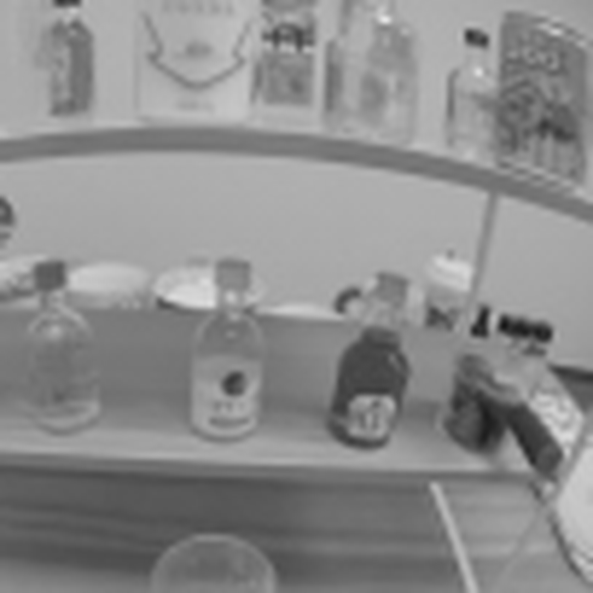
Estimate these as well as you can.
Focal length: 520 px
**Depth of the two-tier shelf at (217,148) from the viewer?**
19.9cm

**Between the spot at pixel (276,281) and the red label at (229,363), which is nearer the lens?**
The red label at (229,363)

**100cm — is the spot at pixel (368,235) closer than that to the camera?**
No

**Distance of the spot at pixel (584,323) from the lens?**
244.8cm

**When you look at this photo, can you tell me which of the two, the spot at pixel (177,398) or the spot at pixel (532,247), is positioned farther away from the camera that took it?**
The spot at pixel (532,247)

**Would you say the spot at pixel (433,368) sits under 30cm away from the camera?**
No

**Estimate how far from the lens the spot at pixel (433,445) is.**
29.9cm

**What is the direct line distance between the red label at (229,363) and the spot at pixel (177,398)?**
7.3cm

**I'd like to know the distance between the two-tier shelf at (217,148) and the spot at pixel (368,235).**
199.7cm

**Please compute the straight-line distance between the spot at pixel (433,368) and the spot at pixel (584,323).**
252.5cm

